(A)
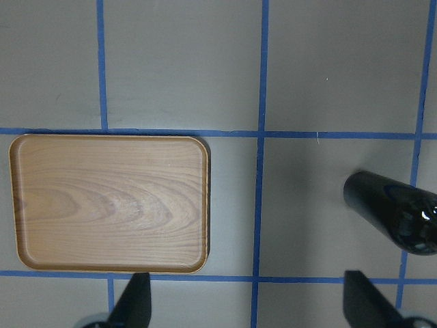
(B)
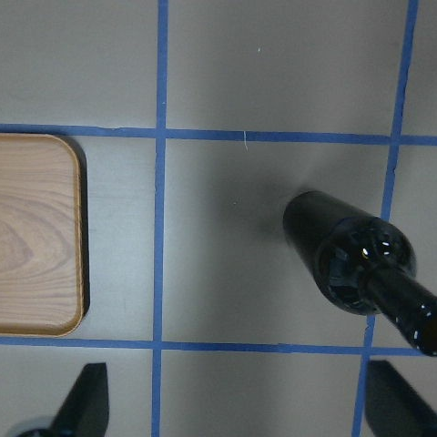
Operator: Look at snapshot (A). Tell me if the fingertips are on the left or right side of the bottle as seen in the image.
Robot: Left
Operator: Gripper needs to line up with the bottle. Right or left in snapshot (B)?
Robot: Right
